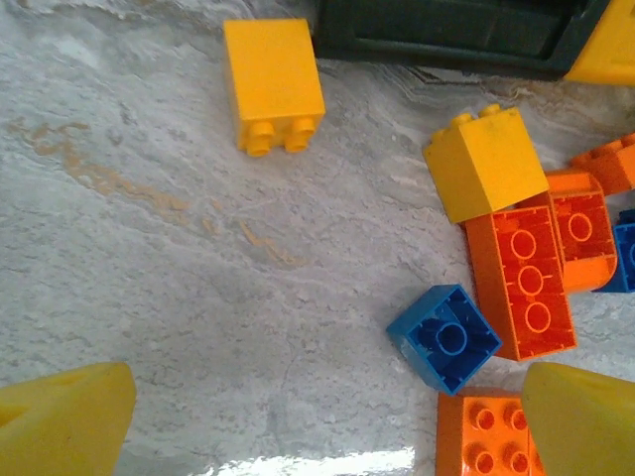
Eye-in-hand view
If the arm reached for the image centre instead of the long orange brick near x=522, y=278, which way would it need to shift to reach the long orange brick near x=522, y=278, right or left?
right
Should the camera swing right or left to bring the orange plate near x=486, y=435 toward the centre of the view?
right
